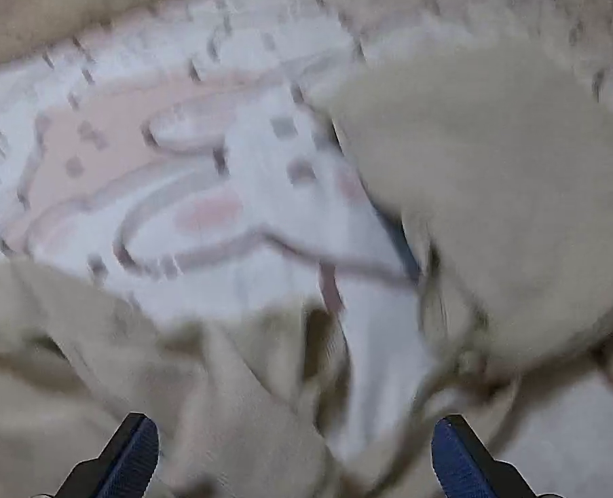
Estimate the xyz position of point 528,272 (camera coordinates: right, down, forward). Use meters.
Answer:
(0.136, 0.011, 0.231)

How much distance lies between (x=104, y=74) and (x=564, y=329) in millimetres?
779

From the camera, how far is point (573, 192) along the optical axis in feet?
0.917

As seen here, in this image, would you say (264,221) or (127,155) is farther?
(127,155)

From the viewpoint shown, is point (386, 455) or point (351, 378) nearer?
point (386, 455)

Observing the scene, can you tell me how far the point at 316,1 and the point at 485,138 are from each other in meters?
0.554

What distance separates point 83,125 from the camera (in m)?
0.549

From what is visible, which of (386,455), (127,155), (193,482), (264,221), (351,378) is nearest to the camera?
(193,482)

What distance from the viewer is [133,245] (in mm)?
368

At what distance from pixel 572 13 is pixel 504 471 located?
88.9 centimetres

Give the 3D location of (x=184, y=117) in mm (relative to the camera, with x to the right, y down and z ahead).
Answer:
(-153, -171, 502)

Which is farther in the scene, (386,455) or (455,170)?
(455,170)

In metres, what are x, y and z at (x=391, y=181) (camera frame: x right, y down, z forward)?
(0.062, -0.050, 0.302)

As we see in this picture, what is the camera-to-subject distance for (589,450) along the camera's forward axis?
0.189m

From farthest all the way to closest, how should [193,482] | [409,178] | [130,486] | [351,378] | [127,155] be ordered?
[127,155] → [409,178] → [351,378] → [193,482] → [130,486]

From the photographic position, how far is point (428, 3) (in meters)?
0.651

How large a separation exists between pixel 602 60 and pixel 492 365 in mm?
598

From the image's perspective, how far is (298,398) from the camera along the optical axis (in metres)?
0.245

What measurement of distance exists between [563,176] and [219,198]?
0.303 meters

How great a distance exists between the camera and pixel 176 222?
1.240 ft

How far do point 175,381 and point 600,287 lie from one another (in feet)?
0.895

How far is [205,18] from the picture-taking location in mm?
744

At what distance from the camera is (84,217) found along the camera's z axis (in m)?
0.409
